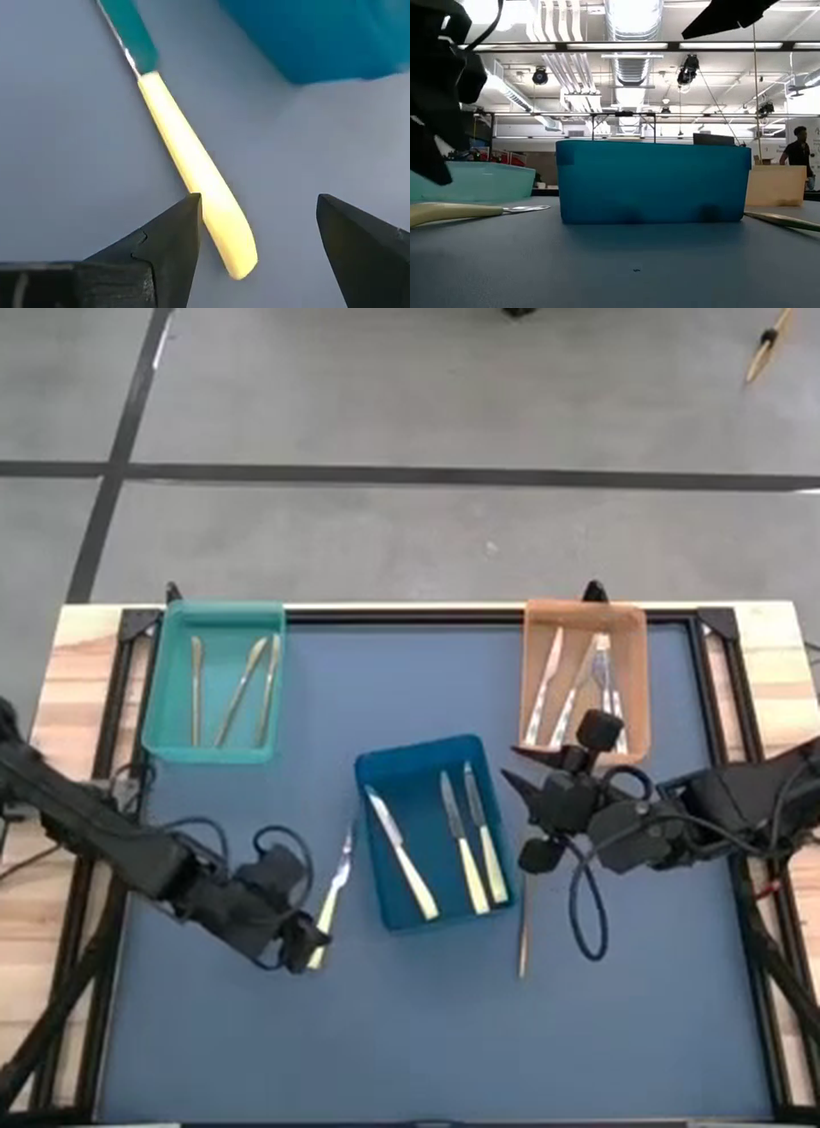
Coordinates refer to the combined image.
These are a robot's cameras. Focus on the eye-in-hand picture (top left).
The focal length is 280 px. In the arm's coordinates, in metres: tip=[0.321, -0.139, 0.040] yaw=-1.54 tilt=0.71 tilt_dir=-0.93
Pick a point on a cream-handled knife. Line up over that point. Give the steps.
Cream-handled knife: pixel (195, 171)
Spot straight below the gripper: (228, 199)
Error right in the image ~ -0.015 m
Error up in the image ~ 0.012 m
Image right, in the arm's axes = (cos(yaw), sin(yaw)) = (cos(-1.54), sin(-1.54)) = (0.031, -1.000)
Image up, in the arm's axes = (-sin(yaw), cos(yaw)) = (1.000, 0.031)
Move = error right * image right + error up * image up = -0.015 * (0.031, -1.000) + 0.012 * (1.000, 0.031) = (0.012, 0.015) m
New position = tip + move = (0.321, -0.139) + (0.012, 0.015) = (0.333, -0.124) m
Distance to move = sqrt(0.012**2 + 0.015**2) = 0.019 m
Already lined up (within 0.02 m)? 0.019 < 0.02, so yes
